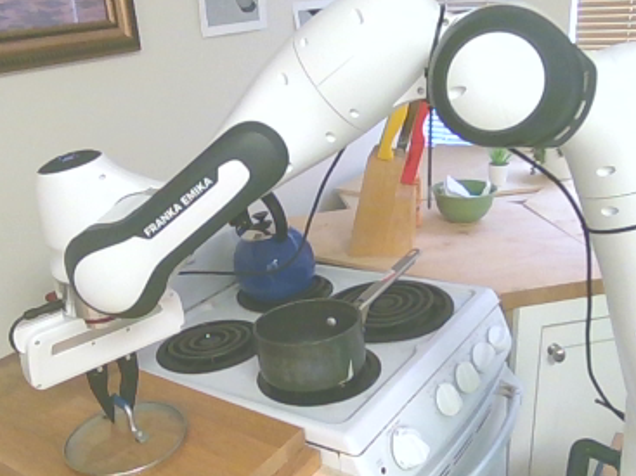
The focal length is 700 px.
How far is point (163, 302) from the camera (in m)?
0.866
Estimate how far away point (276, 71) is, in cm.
61.0
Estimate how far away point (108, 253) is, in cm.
64.3
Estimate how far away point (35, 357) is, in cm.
78.4
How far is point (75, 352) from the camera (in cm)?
81.4
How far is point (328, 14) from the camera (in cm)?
59.3
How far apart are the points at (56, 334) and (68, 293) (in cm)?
5.2
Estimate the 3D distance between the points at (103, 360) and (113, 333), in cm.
3.7
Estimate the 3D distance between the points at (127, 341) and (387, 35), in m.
0.488
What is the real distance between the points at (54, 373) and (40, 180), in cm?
22.5
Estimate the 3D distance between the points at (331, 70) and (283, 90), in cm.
4.7
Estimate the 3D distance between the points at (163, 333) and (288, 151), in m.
0.367
